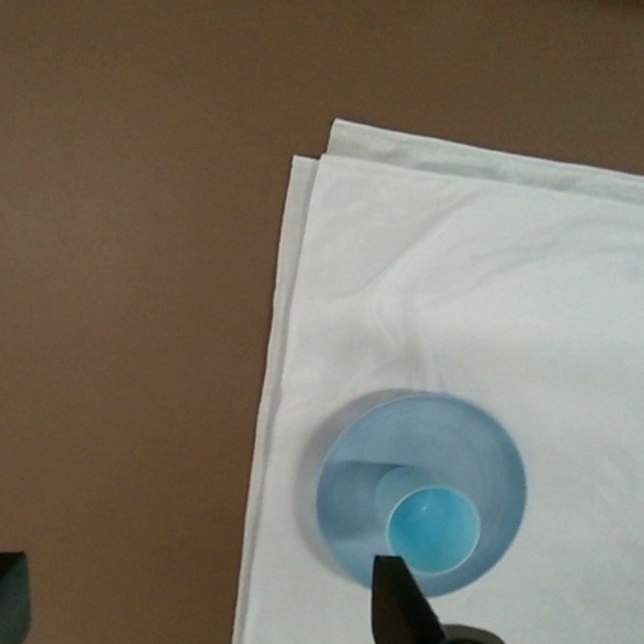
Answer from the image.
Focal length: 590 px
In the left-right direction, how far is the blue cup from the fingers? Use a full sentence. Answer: The horizontal offset in the image from the tool tip to the blue cup is 17.7 cm to the right.
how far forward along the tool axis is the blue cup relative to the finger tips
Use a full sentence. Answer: Along where the gripper points, the separation between its tips and the blue cup is 36.0 cm.
